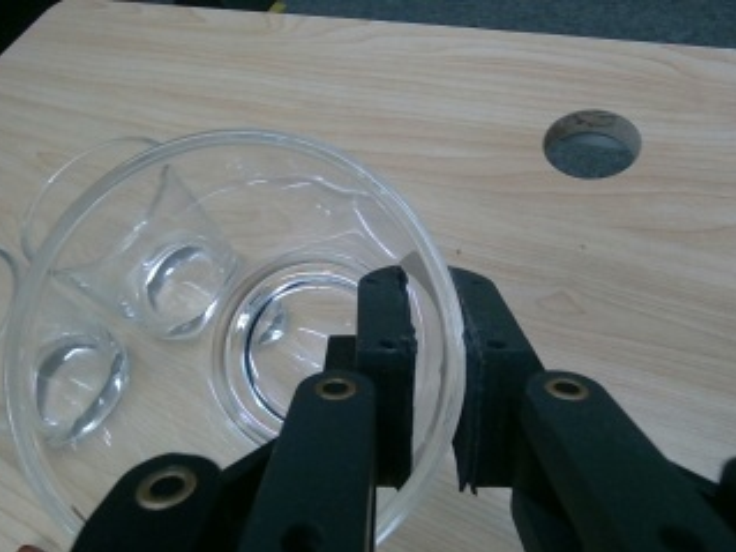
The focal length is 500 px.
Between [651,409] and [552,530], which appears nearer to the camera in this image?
[552,530]

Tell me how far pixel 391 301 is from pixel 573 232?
0.182 meters

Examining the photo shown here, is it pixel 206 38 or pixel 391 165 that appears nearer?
pixel 391 165

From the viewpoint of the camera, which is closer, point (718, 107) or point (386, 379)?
point (386, 379)

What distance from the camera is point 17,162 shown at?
1.299 ft

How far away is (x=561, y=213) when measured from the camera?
0.252 m

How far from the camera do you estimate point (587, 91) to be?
0.942 feet

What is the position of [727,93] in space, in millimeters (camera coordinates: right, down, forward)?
(193, -98, 262)

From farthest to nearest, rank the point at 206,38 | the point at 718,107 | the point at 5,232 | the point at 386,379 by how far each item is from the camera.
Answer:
the point at 206,38 > the point at 5,232 > the point at 718,107 > the point at 386,379

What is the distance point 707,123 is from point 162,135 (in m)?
0.345

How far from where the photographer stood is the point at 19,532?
0.242 meters

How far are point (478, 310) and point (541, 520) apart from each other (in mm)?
36

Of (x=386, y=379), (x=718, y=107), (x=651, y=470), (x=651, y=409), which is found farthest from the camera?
(x=718, y=107)

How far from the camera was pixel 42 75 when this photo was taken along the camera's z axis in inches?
17.86

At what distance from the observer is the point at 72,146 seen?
388mm

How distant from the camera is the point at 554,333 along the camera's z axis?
22.3cm

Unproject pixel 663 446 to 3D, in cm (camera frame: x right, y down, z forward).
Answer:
(11.5, 6.7, 19.1)

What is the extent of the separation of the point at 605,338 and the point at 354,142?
18.6 centimetres

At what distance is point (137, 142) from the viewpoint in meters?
0.371

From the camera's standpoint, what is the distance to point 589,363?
0.213 m

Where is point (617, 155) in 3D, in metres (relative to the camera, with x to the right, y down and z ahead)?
(0.132, -0.064, 0.262)

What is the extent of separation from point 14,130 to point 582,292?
45.4cm

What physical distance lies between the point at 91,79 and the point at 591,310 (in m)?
0.436
